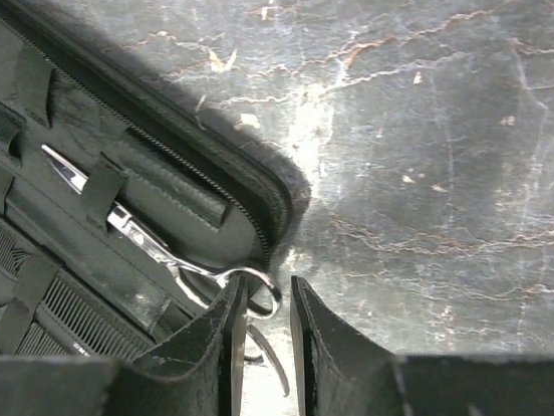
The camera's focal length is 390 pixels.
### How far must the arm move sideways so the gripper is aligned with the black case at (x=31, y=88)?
left by 10.8 cm

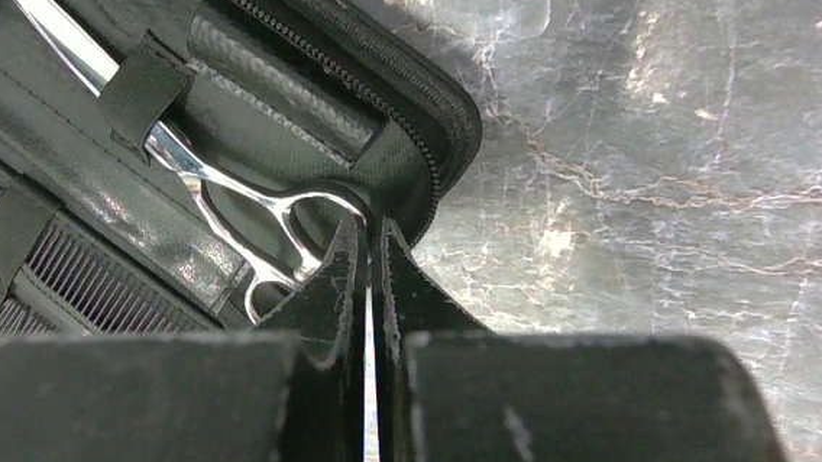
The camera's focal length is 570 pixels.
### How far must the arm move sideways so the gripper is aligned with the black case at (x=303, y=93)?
left by 1.7 cm

